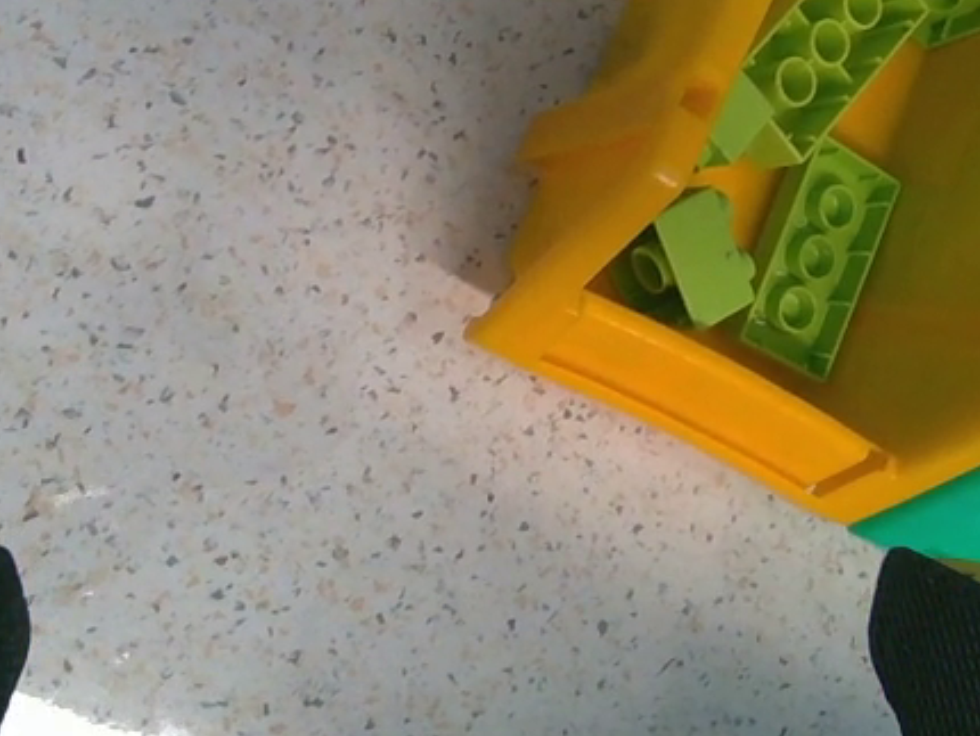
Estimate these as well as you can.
So if I just push forward from here, do I pass within 4.7 centimetres of the yellow bin at (678, 379)?
Answer:
no
Forward distance along the gripper's axis, fingertips to the yellow bin at (678, 379)? Tell me briefly.
Answer:
10.5 centimetres in the pointing direction.
